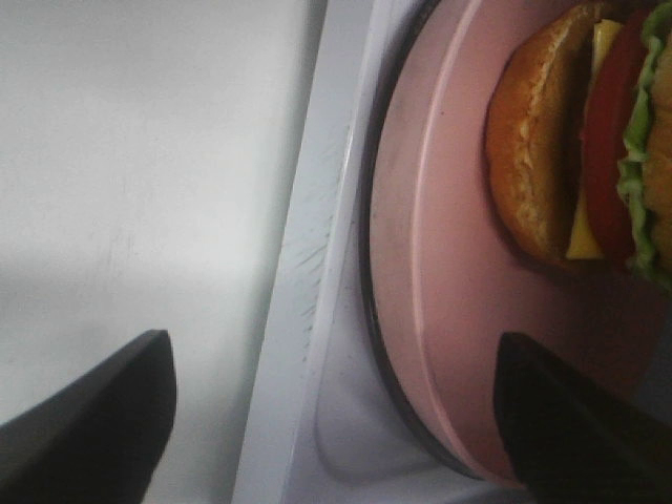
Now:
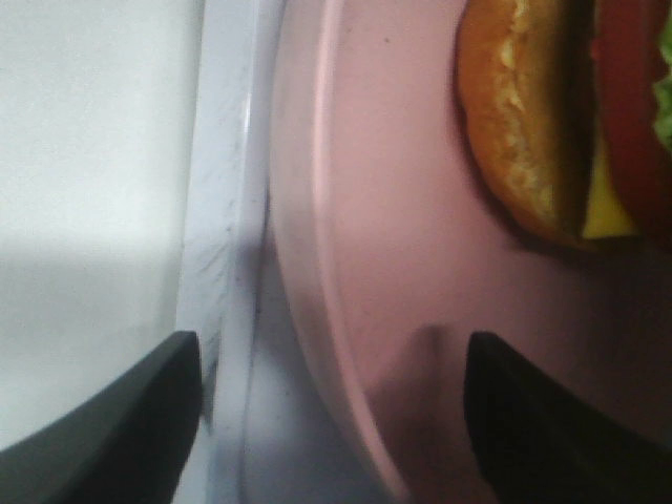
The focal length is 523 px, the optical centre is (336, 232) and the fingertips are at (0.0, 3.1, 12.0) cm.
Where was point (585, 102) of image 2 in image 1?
[573, 165]
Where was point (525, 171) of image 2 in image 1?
[530, 209]
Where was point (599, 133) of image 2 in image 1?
[581, 188]
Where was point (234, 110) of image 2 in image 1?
[337, 154]
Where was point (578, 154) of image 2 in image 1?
[566, 200]
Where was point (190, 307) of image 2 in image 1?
[287, 290]
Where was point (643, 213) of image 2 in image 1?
[607, 244]
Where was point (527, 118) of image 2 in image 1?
[534, 173]
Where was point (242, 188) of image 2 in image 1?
[338, 209]
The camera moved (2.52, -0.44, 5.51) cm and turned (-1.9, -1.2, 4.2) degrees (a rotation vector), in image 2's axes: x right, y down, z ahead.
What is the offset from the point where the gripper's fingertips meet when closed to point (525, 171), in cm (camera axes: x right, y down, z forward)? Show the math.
In image 1: (530, 209)
Lens distortion: small
Corrected for the turn = (530, 209) rotated by (1.9, 1.2, -4.2) degrees = (540, 177)
Shift in x = 540 - 525 = 15 px
Pixels from centre = 540 - 336 = 204 px
Depth = (focal length * move right - pixels from centre * move ahead) / shift = (523 * 2.52 - 204 * 5.51) / 15 = (1317.96 - 1124.04) / 15 = 193.92 / 15 = 12.9 cm
Right of the camera = (x - centre x) * depth / focal length = (525 - 336) * 12.9 / 523 = 4.7 cm
Down from the camera = (y - centre y) * depth / focal length = (171 - 232) * 12.9 / 523 = -1.5 cm
Offset = (right, down, depth) - fingertips = (4.7, -1.5, 12.9) - (0.0, 3.1, 12.0) = (4.7, -4.6, 0.9) cm
Between the fingers? no
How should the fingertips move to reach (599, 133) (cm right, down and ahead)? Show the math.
In image 1: (581, 188)
Lens distortion: small
Corrected for the turn = (581, 188) rotated by (1.9, 1.2, -4.2) degrees = (591, 151)
Shift in y = 151 - 133 = 18 px
Pixels from centre = 151 - 232 = -81 px
Depth = (focal length * move down - pixels from centre * move ahead) / shift = (523 * (-0.44) - (-81) * 5.51) / 18 = (-230.12 - (-446.31)) / 18 = 216.19 / 18 = 12.0 cm
Right of the camera = (x - centre x) * depth / focal length = (599 - 336) * 12.0 / 523 = 6.0 cm
Down from the camera = (y - centre y) * depth / focal length = (133 - 232) * 12.0 / 523 = -2.3 cm
Offset = (right, down, depth) - fingertips = (6.0, -2.3, 12.0) - (0.0, 3.1, 12.0) = (6.0, -5.4, 0.0) cm
Between the fingers? no
